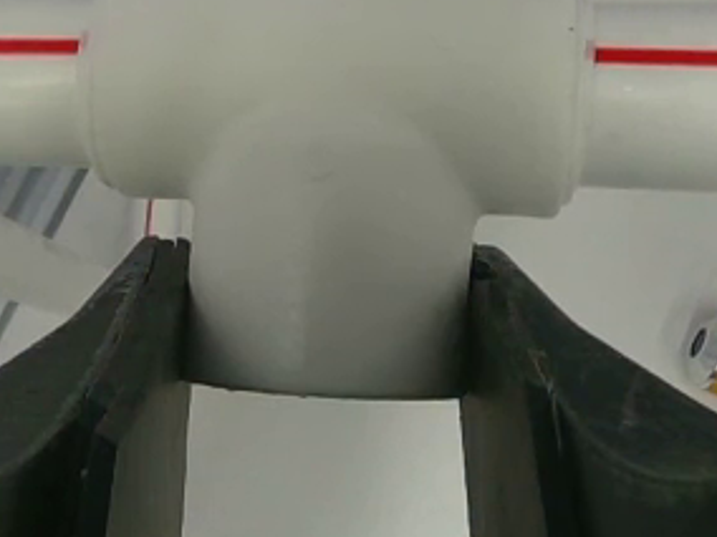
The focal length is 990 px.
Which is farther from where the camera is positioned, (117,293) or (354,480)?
(354,480)

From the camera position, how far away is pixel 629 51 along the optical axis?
114 millimetres

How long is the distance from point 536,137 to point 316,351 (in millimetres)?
36

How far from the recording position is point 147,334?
11.2 centimetres

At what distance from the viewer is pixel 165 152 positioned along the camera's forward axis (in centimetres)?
11.8

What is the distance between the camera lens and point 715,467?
2.73 inches

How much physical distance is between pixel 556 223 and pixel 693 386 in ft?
0.33

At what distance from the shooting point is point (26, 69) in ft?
0.39

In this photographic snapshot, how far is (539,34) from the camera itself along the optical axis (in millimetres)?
111

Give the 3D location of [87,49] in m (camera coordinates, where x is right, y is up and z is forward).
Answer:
(-0.032, 0.026, 0.115)

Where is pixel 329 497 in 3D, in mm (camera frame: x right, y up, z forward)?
(-14, -109, 495)

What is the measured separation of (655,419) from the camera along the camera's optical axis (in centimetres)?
8.4

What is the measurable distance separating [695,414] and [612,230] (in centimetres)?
43.1

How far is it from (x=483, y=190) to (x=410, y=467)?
390 mm

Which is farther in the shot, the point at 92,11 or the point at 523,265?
the point at 523,265

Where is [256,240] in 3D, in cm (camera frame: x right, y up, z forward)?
(-1.2, 0.3, 11.7)

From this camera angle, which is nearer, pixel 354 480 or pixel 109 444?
pixel 109 444

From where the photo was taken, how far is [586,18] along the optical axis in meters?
0.12

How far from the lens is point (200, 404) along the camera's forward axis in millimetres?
506

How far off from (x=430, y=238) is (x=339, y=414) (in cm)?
39.0

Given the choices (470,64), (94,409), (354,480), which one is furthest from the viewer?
(354,480)

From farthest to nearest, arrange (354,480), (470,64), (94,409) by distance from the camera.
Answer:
(354,480)
(470,64)
(94,409)
